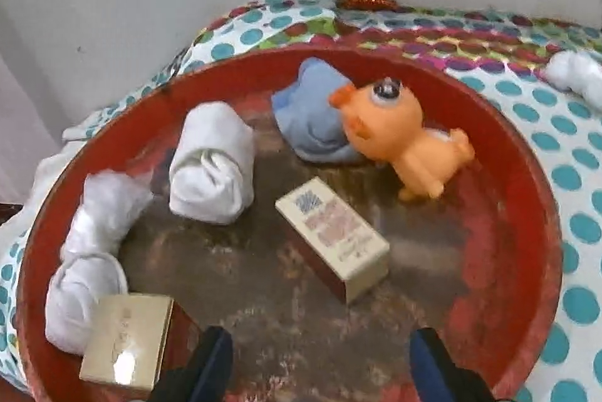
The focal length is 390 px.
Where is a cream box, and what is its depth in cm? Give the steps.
Pixel: (333, 237)
Edges: (314, 252), (359, 214)
Apparent size = √((359 − 314)² + (252 − 214)²) = 59 px
Physical size ≈ 3.0 cm
Distance = focal length × physical size ÷ apparent size = 390 × 3.0 ÷ 59 = 19.8 cm
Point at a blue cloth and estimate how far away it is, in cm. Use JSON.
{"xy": [311, 118], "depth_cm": 24.0}
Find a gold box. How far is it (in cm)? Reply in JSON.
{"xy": [126, 347], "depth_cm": 14.8}
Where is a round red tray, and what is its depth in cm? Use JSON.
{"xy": [534, 237], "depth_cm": 17.8}
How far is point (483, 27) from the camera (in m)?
0.367
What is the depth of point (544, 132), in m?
0.257
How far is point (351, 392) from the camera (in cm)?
16.9
